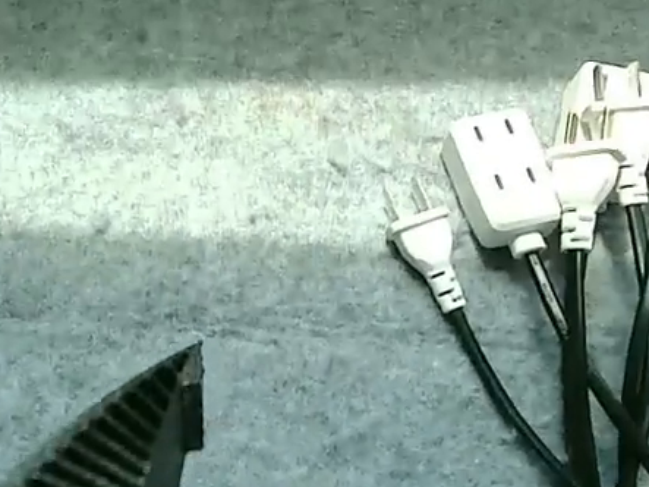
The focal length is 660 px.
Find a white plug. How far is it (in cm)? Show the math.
Position in the image: (494, 151)
Opposite edges: (480, 114), (524, 254)
Apparent size = sqrt((524 - 480)^2 + (254 - 114)^2) = 147 px
Physical size: about 5.5 cm
Distance from the camera = focal length * physical size / apparent size = 660 * 5.5 / 147 = 24.7 cm
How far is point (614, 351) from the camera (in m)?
0.237
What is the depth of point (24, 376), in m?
0.248
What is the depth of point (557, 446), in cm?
22.9
